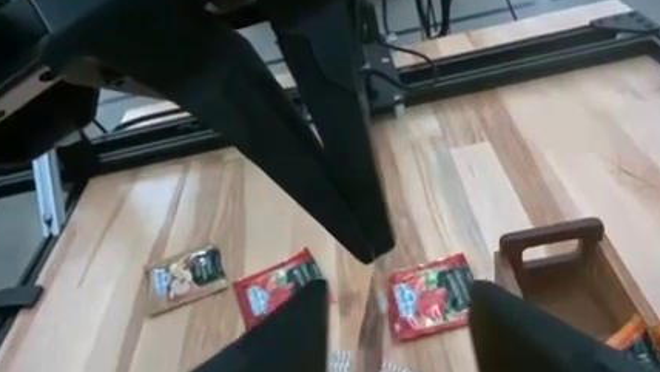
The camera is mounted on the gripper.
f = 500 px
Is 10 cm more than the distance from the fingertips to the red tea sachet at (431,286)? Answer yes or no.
no
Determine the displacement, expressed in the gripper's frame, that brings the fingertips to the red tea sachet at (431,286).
5.2 cm to the right; 14.0 cm down; 25.8 cm forward
